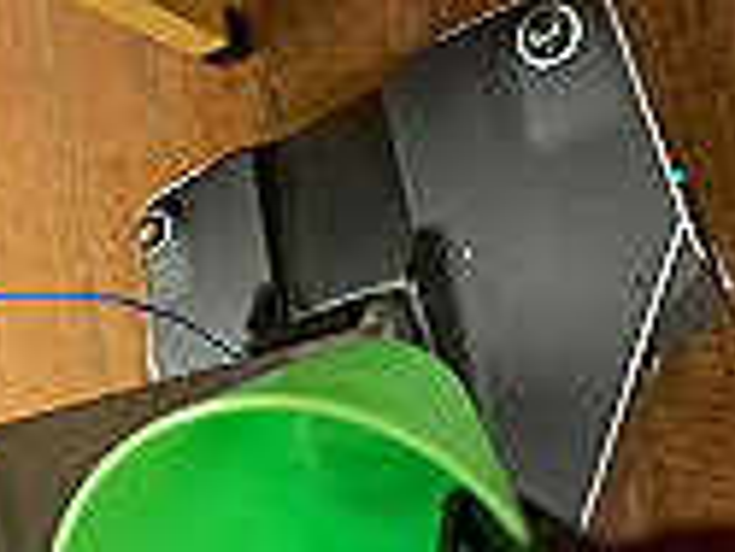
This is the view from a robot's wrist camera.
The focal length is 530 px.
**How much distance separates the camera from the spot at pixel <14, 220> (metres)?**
1.42 m

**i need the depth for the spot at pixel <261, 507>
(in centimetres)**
16 cm

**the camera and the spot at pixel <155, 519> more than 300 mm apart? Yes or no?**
no

